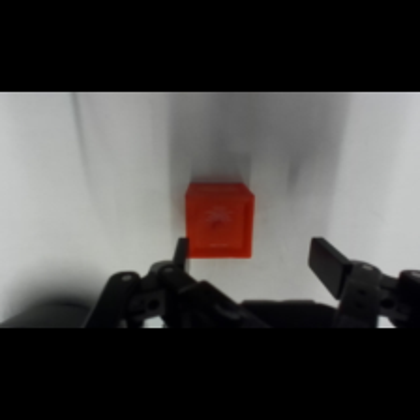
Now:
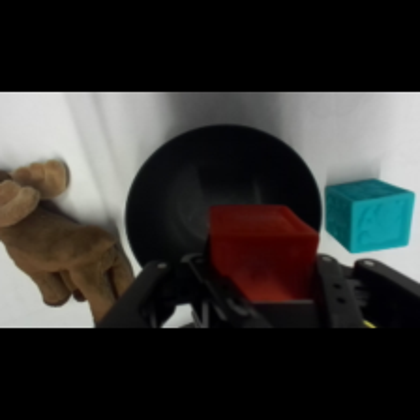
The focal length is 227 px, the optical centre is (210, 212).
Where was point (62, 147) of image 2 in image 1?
out of view
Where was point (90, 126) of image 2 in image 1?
out of view
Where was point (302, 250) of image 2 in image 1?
moved
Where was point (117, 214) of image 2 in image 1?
out of view
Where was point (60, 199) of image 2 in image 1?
out of view
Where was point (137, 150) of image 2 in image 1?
[2, 291]
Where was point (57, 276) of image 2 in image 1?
out of view
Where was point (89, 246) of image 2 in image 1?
out of view
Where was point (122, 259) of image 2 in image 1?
out of view
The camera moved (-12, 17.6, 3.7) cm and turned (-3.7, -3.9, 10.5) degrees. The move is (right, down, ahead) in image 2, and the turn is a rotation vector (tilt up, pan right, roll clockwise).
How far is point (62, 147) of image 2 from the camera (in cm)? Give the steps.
Match in image 1: out of view, so can't triangulate
Depth ≈ 23.7 cm
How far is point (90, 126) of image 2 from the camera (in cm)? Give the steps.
Match in image 1: out of view, so can't triangulate
Depth ≈ 23.0 cm
